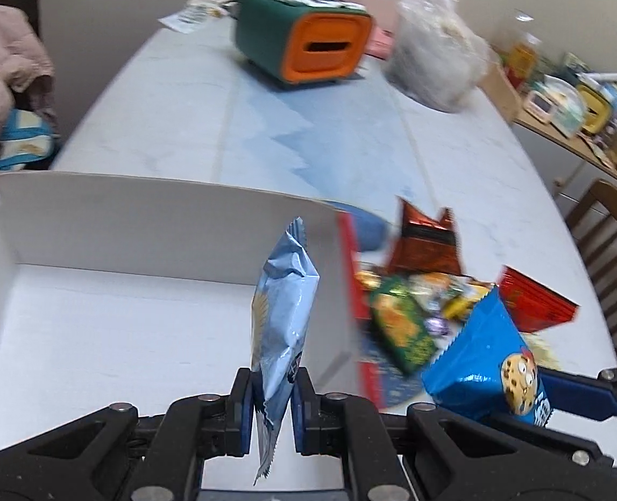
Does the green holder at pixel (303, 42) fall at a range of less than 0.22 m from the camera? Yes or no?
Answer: no
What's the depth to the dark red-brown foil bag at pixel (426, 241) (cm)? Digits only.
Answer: 40.6
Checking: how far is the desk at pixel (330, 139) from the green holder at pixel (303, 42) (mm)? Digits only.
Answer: 159
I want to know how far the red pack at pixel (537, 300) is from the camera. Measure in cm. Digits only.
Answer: 36.6
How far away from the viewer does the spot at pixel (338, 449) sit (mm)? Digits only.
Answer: 94
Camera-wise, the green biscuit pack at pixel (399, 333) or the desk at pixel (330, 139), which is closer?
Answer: green biscuit pack
